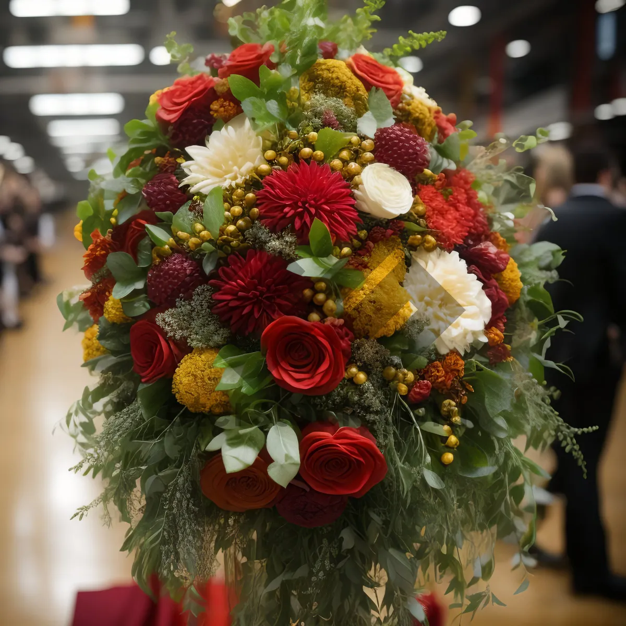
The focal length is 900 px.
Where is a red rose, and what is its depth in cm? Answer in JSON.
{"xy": [340, 459], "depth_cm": 68.3}
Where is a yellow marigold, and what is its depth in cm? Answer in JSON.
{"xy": [380, 293], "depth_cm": 71.0}
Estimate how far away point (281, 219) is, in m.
0.710
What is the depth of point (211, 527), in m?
0.745
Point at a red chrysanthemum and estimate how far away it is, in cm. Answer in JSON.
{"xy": [308, 201], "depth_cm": 70.6}
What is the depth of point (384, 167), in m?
0.738
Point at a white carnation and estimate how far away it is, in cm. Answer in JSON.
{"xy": [448, 298], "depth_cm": 73.3}
